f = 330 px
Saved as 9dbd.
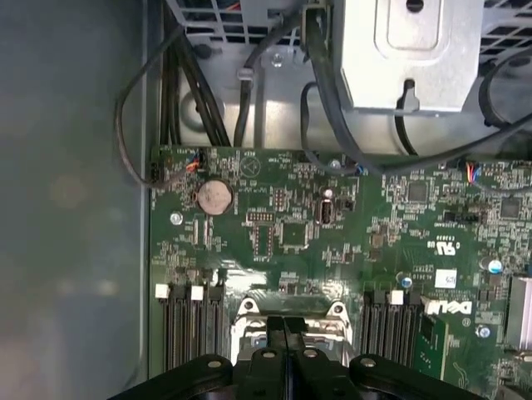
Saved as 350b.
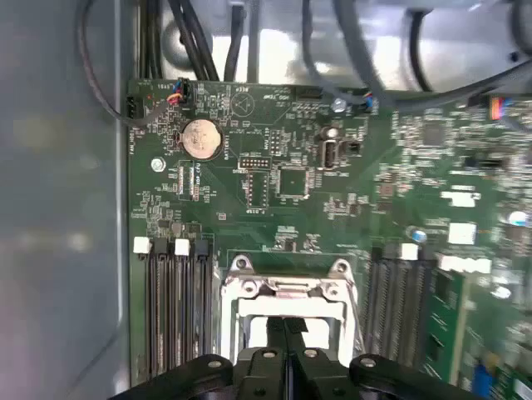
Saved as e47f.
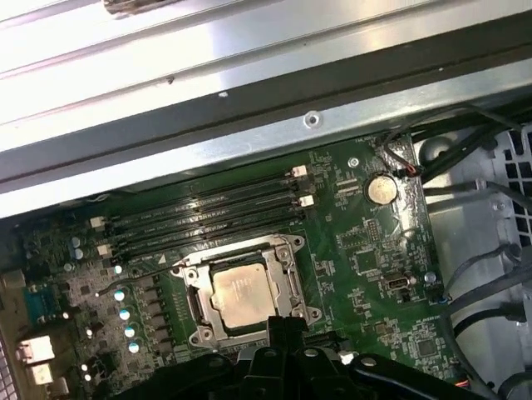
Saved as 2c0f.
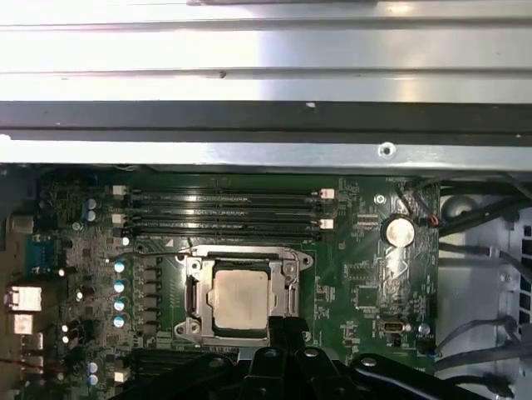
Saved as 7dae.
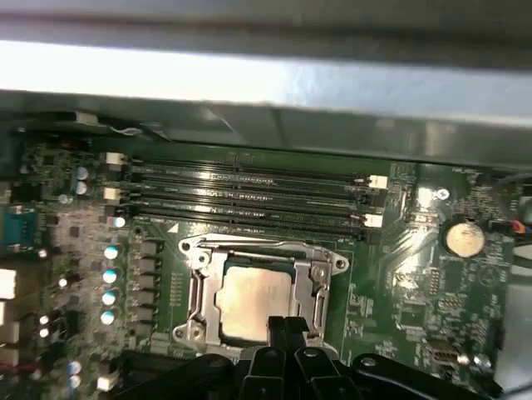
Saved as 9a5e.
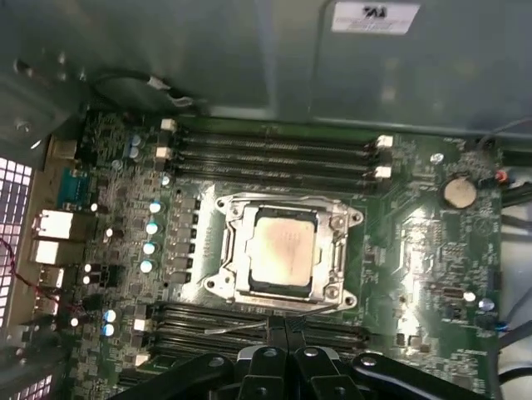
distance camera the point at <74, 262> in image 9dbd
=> The depth is 12.6 cm.
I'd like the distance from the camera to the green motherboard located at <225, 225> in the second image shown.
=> Close to 17.0 cm.
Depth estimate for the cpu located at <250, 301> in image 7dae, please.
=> The camera is 19.6 cm from the cpu located at <250, 301> in image 7dae.
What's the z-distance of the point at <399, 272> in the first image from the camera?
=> Somewhere near 20.6 cm.
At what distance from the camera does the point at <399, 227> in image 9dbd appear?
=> Close to 20.4 cm.
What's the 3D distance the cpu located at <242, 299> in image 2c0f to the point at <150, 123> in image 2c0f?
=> I get 17.3 cm.
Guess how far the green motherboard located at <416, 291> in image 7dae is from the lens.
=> Close to 19.4 cm.
